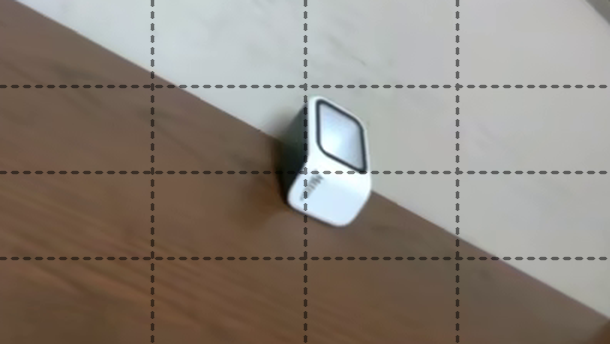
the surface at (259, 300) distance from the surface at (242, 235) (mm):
72
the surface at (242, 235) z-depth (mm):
437
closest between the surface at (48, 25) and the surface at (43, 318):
surface at (43, 318)
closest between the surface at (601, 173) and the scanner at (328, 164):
scanner at (328, 164)
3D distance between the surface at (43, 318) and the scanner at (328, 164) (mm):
319
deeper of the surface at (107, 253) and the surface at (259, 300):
surface at (259, 300)
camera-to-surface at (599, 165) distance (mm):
773
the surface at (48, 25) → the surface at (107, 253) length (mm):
308
